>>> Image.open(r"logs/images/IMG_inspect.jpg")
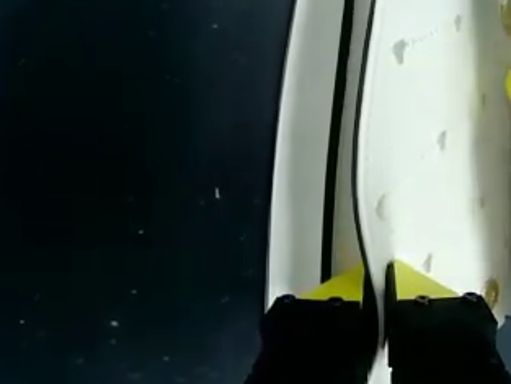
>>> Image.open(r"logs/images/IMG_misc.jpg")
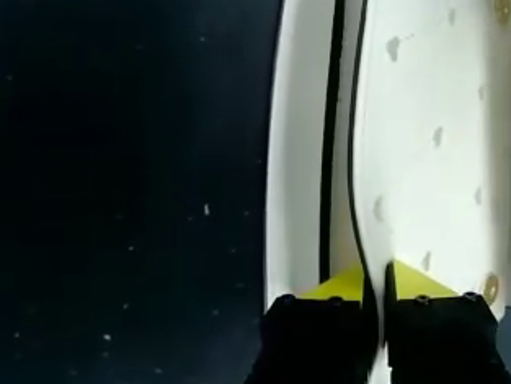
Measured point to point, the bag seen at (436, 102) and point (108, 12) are 12.0 cm apart.
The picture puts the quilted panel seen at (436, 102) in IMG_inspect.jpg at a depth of 10.7 cm.
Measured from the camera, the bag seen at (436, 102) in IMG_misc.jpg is 10.7 cm away.
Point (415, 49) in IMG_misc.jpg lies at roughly 9.5 cm from the camera.
